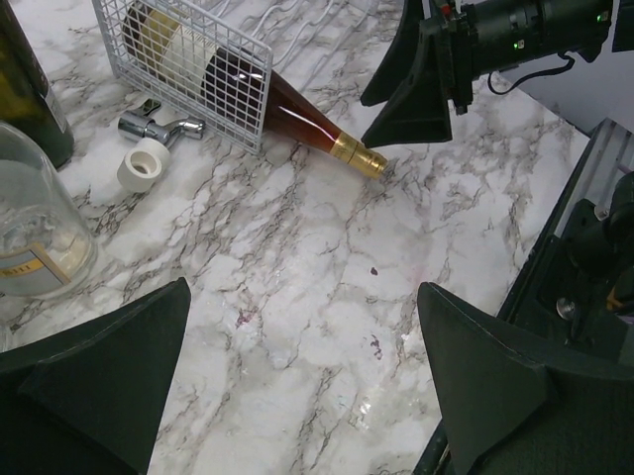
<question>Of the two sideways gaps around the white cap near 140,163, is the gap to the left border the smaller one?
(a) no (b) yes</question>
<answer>b</answer>
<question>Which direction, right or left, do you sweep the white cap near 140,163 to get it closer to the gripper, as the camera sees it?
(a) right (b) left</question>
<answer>a</answer>
